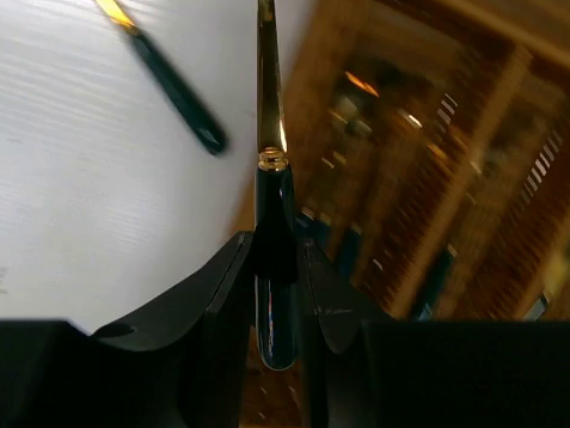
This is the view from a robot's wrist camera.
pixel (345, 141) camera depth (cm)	28.0
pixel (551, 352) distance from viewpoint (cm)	3.3
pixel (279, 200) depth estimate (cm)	13.2
